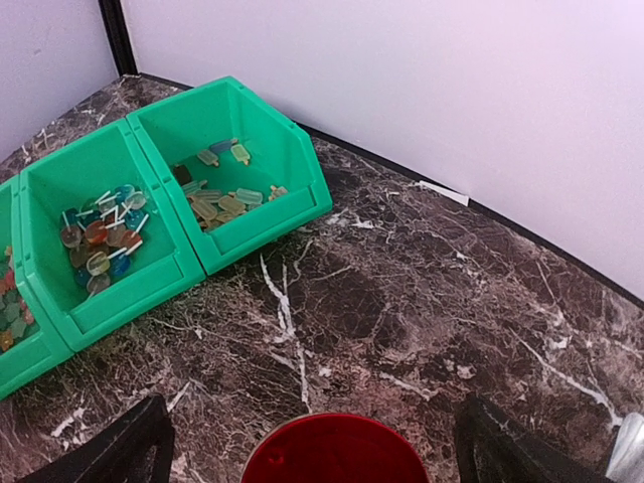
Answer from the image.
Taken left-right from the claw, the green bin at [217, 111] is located 10.4 cm to the left.
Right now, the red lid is 1.7 cm from the gripper tips.
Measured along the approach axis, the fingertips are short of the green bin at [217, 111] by 31.2 cm.
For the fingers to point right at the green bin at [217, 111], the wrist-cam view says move up.
